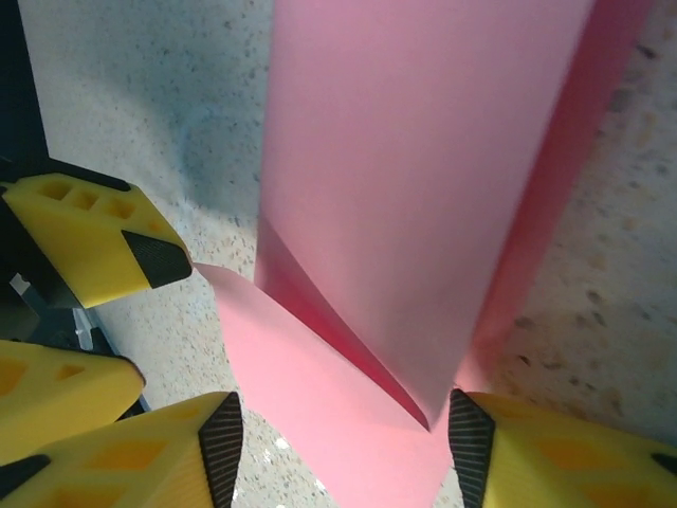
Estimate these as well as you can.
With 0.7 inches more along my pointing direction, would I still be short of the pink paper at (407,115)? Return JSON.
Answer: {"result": true}
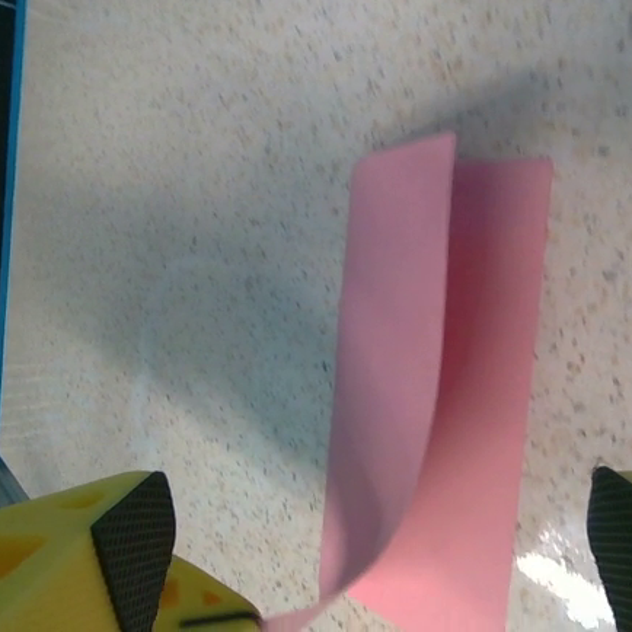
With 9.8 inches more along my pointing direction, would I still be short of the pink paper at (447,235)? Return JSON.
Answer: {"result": false}
